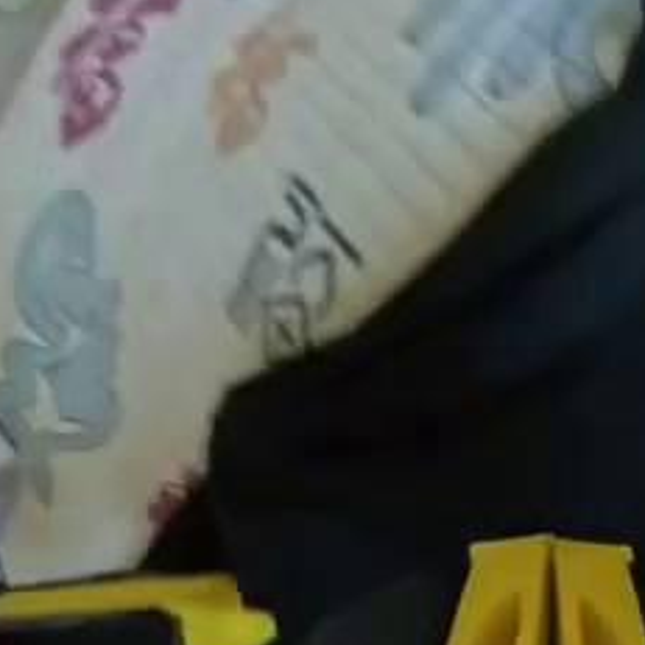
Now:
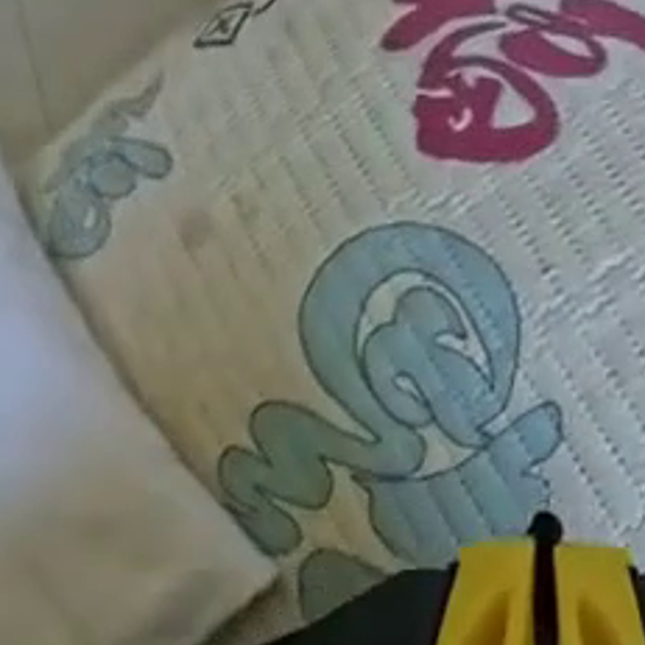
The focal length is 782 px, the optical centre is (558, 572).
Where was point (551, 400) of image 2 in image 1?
[109, 272]
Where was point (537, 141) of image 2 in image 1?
[111, 108]
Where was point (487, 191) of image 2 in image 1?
[88, 154]
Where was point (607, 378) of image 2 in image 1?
[131, 241]
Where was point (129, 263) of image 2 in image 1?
out of view
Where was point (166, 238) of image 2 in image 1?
out of view
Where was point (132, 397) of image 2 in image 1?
out of view
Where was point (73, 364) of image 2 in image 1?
out of view
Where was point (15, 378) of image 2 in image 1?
out of view
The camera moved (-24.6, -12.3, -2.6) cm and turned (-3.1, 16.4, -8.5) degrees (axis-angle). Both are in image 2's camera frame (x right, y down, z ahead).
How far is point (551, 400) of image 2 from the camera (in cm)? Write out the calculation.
Same point in image 1: (109, 272)
Lens distortion: too large to triangulate
Estimated depth ≈ 25.0 cm
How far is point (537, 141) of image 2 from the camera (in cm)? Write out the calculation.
Same point in image 1: (111, 108)
Lens distortion: too large to triangulate
Estimated depth ≈ 24.7 cm
